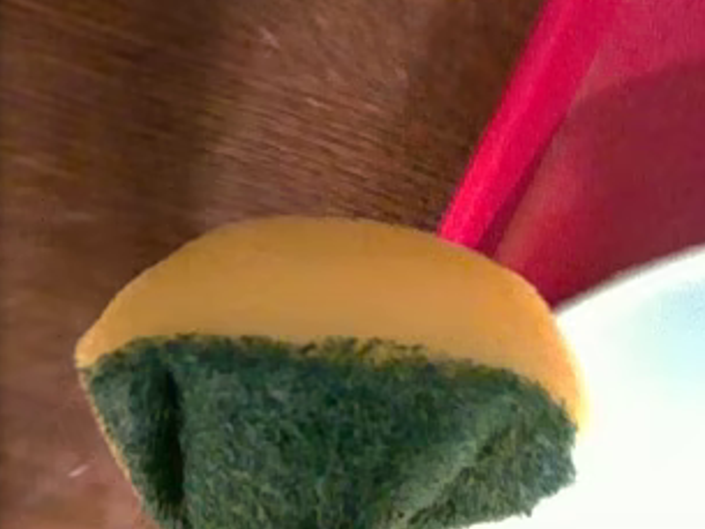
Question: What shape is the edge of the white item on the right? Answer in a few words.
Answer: A smooth, rounded curve

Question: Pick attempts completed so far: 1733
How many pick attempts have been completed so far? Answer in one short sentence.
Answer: So far, 1733 pick attempts have been completed.

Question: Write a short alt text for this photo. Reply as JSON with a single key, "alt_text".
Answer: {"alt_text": "Close-up of a yellow and green sponge in front of a brown wood-look surface, with a pinkish-red object and a round-edged white item beside it."}

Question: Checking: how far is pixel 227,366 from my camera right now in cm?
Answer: 6.7

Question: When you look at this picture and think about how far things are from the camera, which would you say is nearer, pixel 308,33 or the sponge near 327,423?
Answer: sponge near 327,423

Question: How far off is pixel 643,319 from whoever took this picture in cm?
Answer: 13.9

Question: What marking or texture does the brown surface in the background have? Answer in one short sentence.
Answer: It has fine, streaky lines like wood grain.

